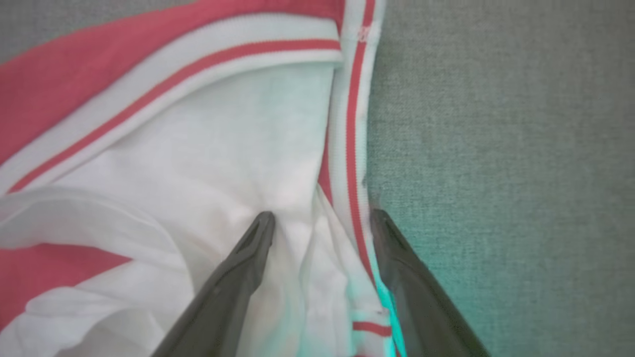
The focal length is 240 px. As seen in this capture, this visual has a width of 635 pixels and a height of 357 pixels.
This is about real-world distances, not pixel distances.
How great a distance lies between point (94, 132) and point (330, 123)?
0.095 metres

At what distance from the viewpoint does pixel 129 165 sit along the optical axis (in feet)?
0.323

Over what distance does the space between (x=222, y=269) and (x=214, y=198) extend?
0.122 feet

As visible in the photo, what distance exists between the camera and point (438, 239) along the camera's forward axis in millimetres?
99

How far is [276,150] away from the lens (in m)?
0.097

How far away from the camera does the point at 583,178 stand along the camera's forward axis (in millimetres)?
98

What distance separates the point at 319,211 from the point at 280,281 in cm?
3.2

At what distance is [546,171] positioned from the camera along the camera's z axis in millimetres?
98

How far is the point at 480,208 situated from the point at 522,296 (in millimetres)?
41

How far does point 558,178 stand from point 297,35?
119 millimetres

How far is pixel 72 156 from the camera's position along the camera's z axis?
0.096m

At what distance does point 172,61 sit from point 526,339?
18.0 cm

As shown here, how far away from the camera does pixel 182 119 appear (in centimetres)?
9.6

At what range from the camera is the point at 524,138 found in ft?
0.324

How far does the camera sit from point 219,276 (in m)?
0.073

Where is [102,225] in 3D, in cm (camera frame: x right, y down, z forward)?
(-9.0, 1.2, 9.9)

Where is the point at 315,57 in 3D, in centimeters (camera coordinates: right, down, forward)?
(-0.1, -5.0, 8.7)

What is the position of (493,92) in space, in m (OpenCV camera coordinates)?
(0.073, -0.044, 0.100)
